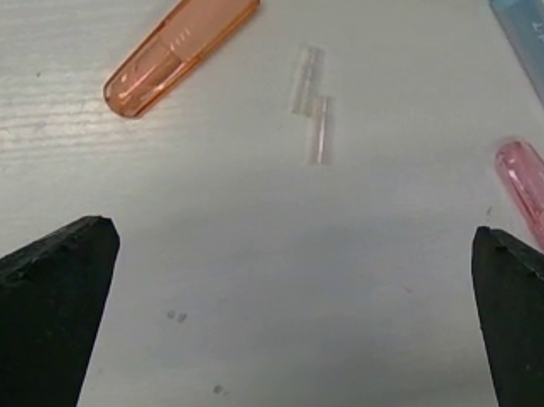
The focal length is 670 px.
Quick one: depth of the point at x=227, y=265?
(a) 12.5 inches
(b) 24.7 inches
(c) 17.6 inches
(a) 12.5 inches
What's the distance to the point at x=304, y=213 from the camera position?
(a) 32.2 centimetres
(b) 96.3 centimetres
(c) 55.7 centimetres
(a) 32.2 centimetres
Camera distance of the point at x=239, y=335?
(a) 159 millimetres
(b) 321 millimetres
(b) 321 millimetres
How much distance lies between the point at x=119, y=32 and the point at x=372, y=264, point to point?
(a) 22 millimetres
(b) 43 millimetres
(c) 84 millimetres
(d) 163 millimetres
(d) 163 millimetres
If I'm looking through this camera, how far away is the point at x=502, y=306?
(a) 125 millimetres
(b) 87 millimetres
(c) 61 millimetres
(a) 125 millimetres
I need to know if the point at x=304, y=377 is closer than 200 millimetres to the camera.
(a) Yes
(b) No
(b) No
